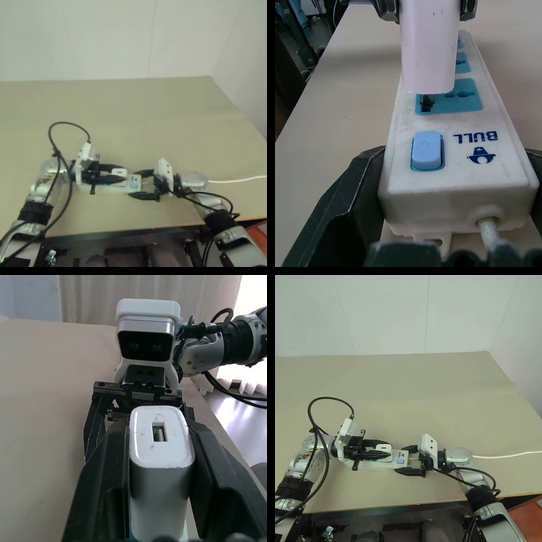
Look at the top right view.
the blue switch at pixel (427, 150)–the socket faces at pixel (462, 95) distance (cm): 4.5
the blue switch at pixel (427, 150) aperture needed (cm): 1.1
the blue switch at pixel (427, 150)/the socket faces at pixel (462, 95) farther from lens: socket faces
